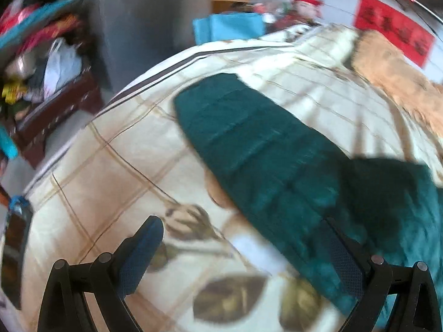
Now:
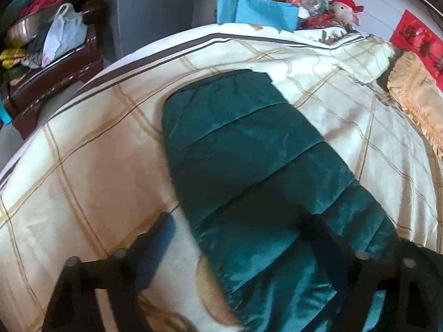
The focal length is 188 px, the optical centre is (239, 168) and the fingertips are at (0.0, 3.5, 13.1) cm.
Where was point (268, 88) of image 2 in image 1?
[235, 81]
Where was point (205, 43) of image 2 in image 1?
[192, 61]
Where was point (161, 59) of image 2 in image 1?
[162, 77]
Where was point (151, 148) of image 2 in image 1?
[170, 125]
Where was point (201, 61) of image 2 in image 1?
[192, 73]
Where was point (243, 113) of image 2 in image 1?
[219, 97]
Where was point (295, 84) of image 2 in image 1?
[259, 77]
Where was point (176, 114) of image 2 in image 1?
[182, 103]
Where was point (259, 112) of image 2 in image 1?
[230, 95]
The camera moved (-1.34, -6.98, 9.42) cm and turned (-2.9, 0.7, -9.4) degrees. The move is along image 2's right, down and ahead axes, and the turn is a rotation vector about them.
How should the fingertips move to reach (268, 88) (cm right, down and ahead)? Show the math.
Match in image 1: (235, 81)
Lens distortion: small
Without the rotation = (235, 81) rotated by (2.9, -0.7, 9.4) degrees = (248, 70)
Shift in x = 248 - 268 = -20 px
Pixels from centre = 248 - 239 = 9 px
Depth = (focal length * move right - pixels from centre * move ahead) / shift = (188 * (-1.34) - 9 * 9.42) / (-20) = (-251.92 - 84.78) / (-20) = -336.7 / (-20) = 16.8 cm
Right of the camera: about 2.7 cm
Down from the camera: about -7.7 cm
From the fingertips = (right, down, depth) - fingertips = (2.7, -7.7, 16.8) - (0.0, 3.5, 13.1) = (2.7, -11.2, 3.7) cm
Between the fingers? no
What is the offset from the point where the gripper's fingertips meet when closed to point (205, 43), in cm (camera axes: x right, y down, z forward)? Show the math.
Match in image 1: (192, 61)
Lens distortion: too large to triangulate
Depth by eye: about 22.3 cm
Right of the camera: about -5.0 cm
Down from the camera: about -18.0 cm
From the fingertips = (right, down, depth) - fingertips = (-5.0, -18.0, 22.3) - (0.0, 3.5, 13.1) = (-5.0, -21.5, 9.2) cm
Between the fingers? no
